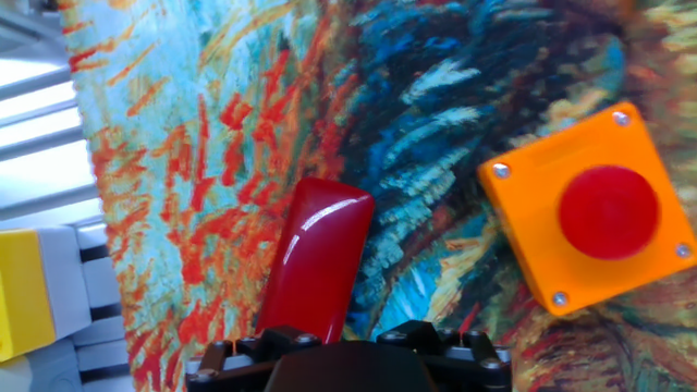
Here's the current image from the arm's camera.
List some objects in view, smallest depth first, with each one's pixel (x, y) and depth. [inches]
1. orange box with red button: [589, 211], 8.1 in
2. red glossy case: [315, 268], 10.9 in
3. yellow and white box: [44, 301], 11.5 in

